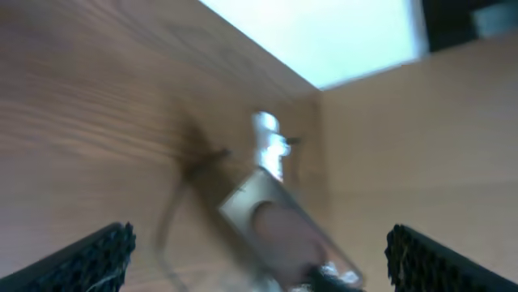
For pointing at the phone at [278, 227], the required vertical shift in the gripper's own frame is down.
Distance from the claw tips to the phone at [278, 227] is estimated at 0.205m.
